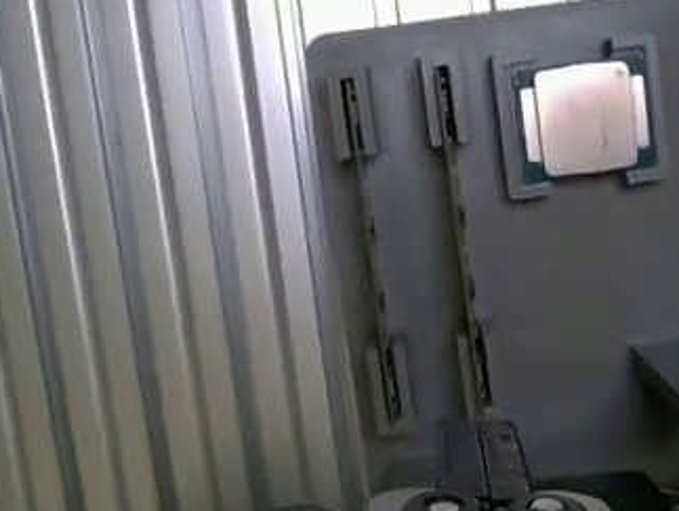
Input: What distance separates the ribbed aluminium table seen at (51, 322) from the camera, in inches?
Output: I'd estimate 14.2 inches.
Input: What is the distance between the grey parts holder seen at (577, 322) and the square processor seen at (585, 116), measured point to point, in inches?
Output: They're about 3.4 inches apart.
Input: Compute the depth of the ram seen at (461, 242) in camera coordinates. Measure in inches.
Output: Looks like 13.1 inches.
